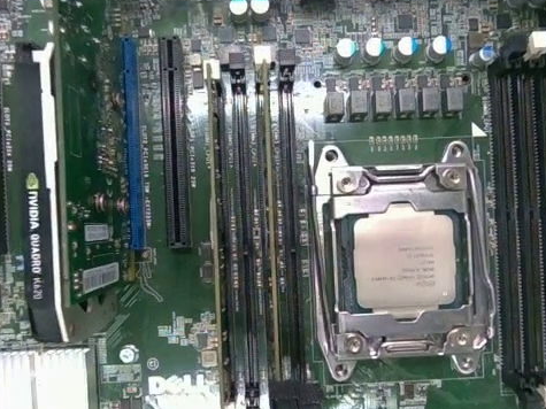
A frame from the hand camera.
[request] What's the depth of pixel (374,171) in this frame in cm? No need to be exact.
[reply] 20
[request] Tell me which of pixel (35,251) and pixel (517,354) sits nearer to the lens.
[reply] pixel (35,251)
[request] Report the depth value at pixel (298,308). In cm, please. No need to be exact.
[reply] 20
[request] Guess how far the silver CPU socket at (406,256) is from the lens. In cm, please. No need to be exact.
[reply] 19
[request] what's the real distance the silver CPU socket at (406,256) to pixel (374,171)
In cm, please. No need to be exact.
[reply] 4
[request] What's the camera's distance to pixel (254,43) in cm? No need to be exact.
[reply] 20
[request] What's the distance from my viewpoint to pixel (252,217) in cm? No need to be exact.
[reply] 20
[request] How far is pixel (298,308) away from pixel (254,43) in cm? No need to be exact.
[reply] 12
